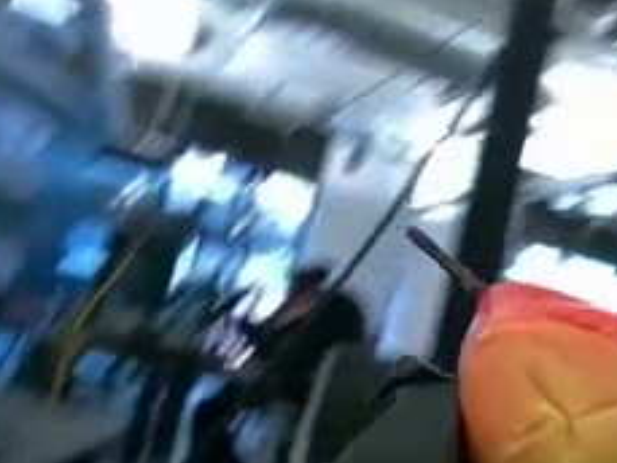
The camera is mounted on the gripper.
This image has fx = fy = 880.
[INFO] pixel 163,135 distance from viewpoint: 207.3 inches
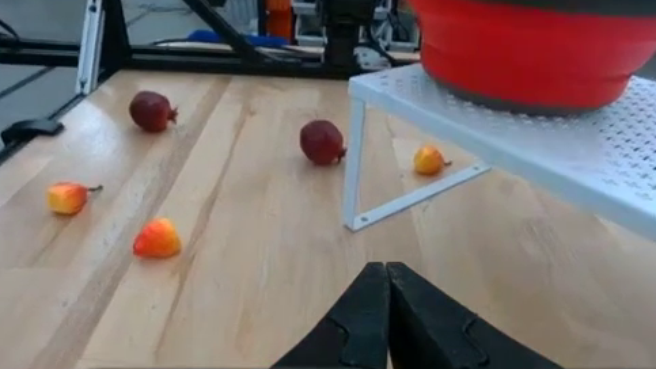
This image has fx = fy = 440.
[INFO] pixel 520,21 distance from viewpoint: 8.9 inches
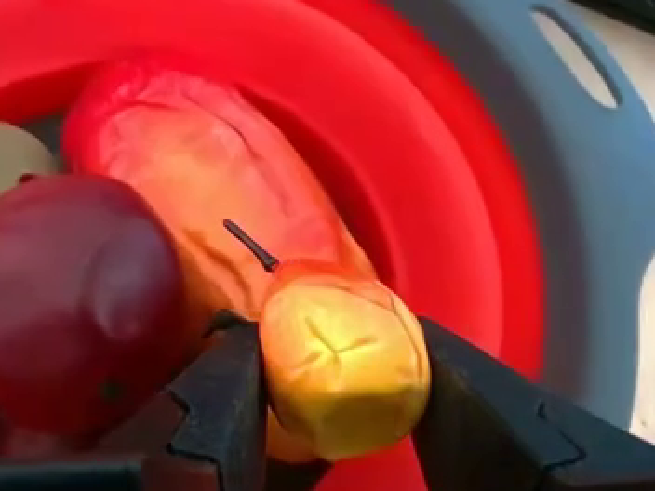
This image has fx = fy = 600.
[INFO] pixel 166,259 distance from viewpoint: 4.1 inches
